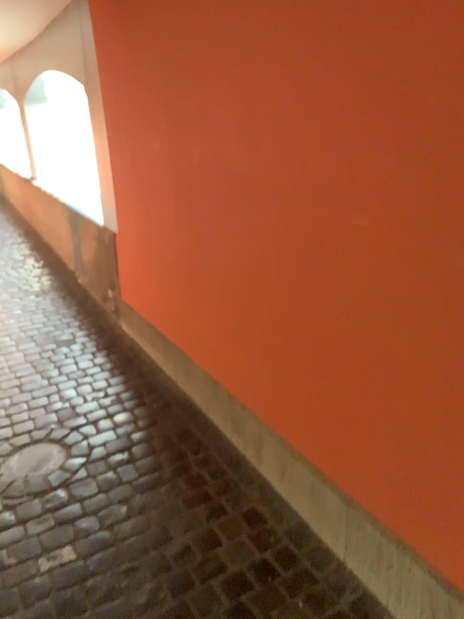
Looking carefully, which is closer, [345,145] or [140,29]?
[345,145]

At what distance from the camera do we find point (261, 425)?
6.61ft

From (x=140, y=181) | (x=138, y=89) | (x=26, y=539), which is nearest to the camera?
(x=26, y=539)

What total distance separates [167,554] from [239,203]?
1.21 metres

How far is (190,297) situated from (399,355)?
1253 mm

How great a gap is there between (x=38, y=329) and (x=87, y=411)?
3.87 feet

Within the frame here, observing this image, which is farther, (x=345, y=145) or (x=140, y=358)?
(x=140, y=358)

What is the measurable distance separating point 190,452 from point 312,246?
1.14 m

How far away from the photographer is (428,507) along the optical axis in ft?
4.29

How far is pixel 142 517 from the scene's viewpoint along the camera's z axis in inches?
73.9

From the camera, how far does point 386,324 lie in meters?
1.31

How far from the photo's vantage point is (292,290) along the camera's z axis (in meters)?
1.65

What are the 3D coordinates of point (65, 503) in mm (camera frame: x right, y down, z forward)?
(-630, 733, 1954)

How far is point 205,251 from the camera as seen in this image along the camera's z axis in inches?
84.6

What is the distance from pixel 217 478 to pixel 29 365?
1499mm

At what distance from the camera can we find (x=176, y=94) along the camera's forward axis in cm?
207

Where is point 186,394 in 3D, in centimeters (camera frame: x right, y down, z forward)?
(-24, 44, 262)

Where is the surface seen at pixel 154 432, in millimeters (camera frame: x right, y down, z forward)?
(-354, 565, 2350)

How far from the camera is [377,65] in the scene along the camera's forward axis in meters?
1.16

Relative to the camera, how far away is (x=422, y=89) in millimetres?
1067

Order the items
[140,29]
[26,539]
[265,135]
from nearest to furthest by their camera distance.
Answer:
1. [265,135]
2. [26,539]
3. [140,29]

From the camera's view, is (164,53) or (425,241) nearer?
(425,241)

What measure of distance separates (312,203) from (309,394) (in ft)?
2.02
